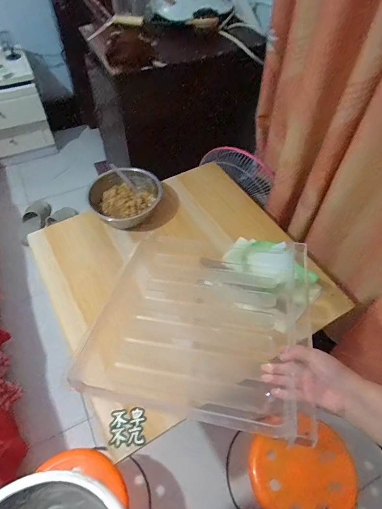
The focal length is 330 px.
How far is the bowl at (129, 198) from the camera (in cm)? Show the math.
Endpoints: (87, 197), (161, 197)
Physical size ≈ 23.8 cm
Apparent size = 161 - 87 = 74 px
Distance from the camera = focal length × physical size / apparent size = 330 × 23.8 / 74 = 106.1 cm
